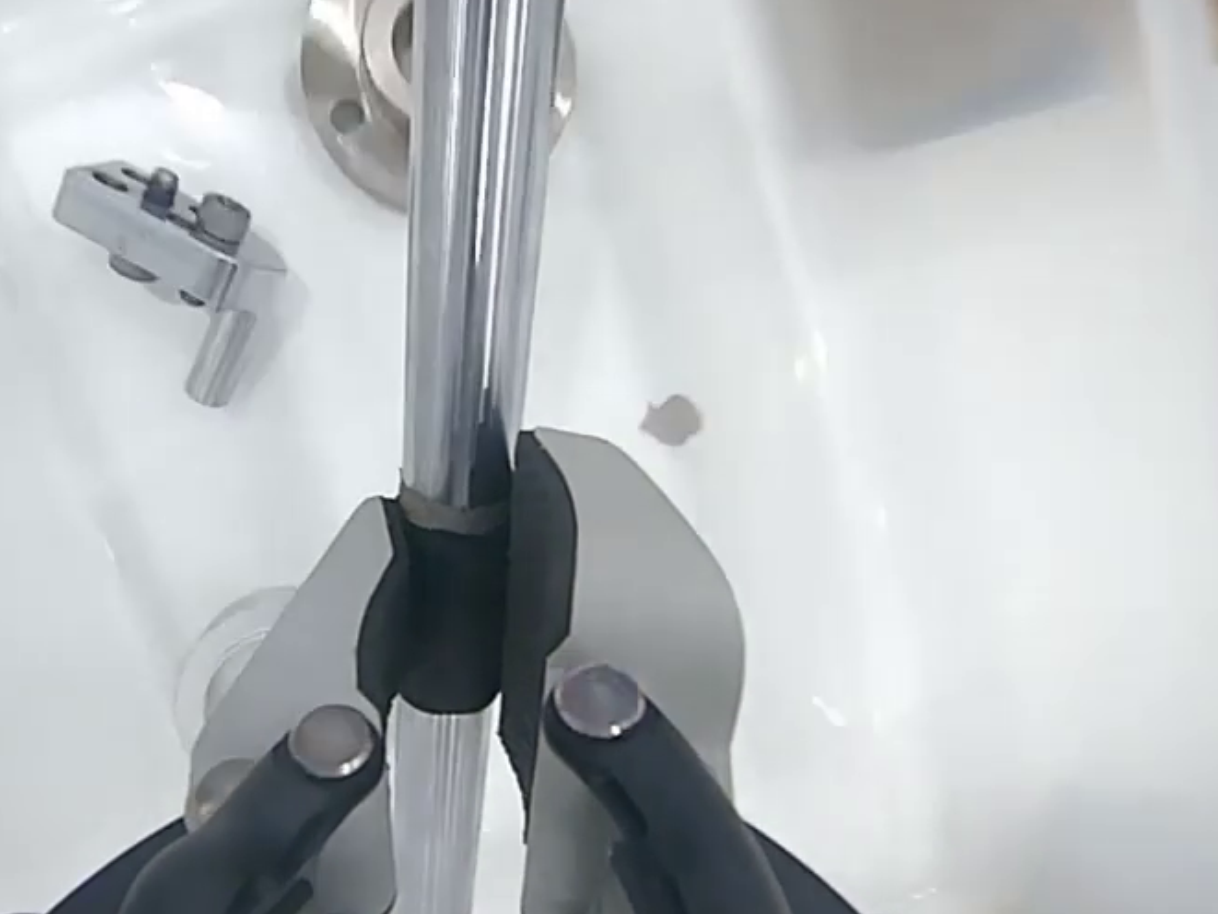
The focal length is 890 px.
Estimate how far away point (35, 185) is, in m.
0.186
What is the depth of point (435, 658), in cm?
11.8
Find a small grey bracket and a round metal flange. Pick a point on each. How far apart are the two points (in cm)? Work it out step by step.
Small grey bracket: at (170, 244), depth ~ 17.0 cm
Round metal flange: at (349, 65), depth ~ 18.4 cm
Gap across the image ~ 5.2 cm
Depth gap = 18.4 - 17.0 = 1.4 cm
Total distance = sqrt(gap across the image**2 + depth gap**2) = sqrt(5.2**2 + 1.4**2) = 5.4 cm
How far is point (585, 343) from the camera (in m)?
0.200
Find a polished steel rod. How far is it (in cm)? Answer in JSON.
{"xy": [494, 43], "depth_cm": 9.5}
